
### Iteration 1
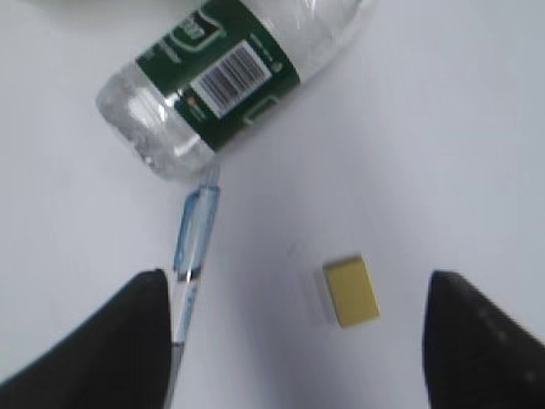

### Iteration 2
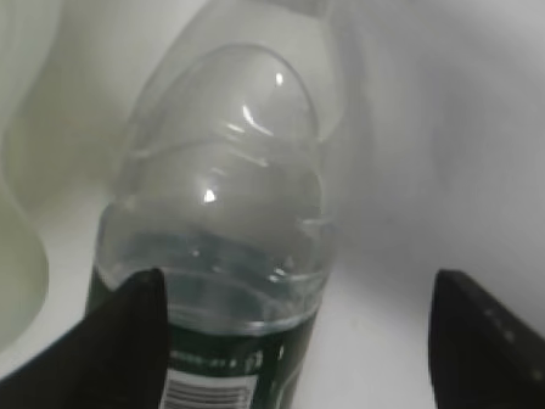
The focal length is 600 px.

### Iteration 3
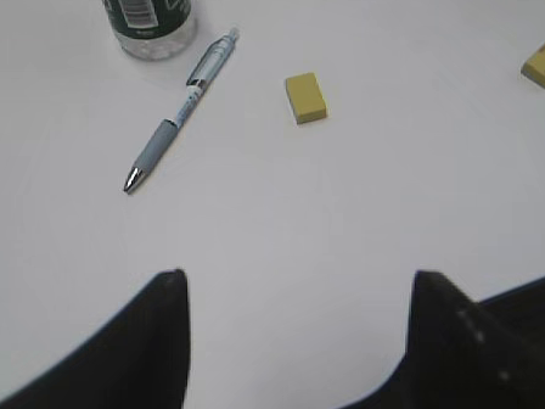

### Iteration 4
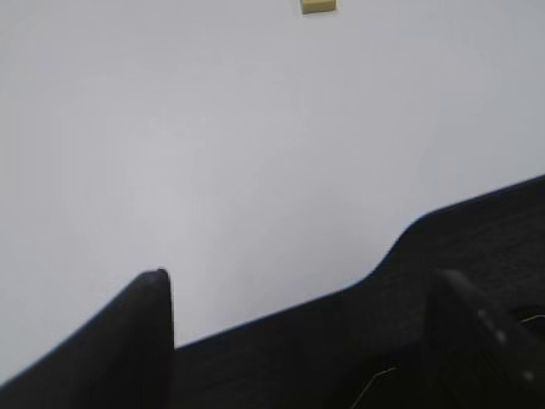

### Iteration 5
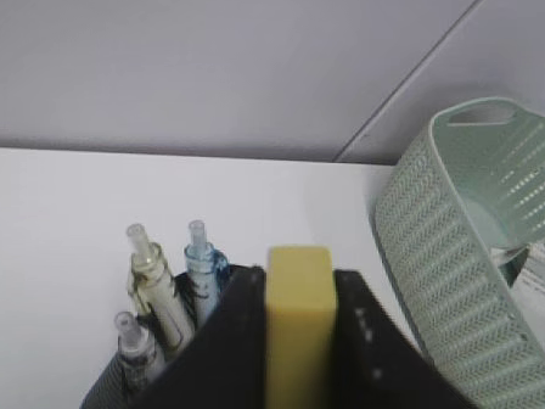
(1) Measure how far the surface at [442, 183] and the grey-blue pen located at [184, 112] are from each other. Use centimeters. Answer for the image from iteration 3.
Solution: 17.6
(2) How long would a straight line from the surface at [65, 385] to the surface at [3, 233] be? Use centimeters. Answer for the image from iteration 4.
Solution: 27.6
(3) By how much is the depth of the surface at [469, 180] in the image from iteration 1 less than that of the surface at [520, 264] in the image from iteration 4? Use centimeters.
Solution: 72.2
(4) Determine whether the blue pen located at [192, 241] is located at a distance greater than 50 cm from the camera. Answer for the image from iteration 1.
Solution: Nope
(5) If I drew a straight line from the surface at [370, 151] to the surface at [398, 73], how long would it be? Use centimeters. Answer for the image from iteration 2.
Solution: 2.4
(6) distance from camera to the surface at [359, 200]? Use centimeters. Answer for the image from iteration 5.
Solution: 42.5
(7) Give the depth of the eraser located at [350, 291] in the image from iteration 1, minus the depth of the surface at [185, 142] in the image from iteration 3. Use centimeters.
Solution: -7.9
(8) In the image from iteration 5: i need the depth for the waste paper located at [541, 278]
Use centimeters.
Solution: 42.0
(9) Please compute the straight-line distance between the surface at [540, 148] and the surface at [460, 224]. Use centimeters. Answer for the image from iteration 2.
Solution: 3.1
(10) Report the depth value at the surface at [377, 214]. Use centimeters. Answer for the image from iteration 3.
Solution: 36.9
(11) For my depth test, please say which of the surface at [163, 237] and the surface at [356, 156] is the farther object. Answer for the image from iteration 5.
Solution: surface at [356, 156]
